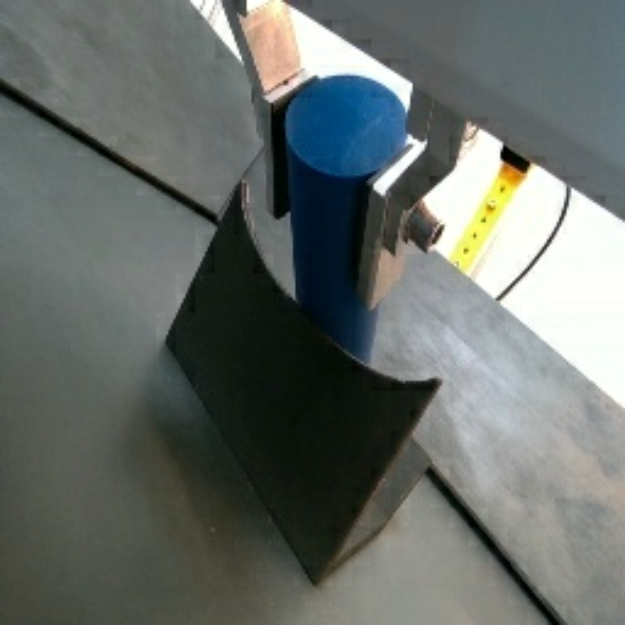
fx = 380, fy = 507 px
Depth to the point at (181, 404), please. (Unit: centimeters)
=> 17.2 cm
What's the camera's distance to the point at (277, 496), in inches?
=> 6.2 in
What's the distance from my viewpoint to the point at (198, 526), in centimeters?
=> 12.8 cm
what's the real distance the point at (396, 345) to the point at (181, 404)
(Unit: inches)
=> 11.1 in
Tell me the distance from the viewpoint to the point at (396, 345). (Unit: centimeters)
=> 40.9 cm
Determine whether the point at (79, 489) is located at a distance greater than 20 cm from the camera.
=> no
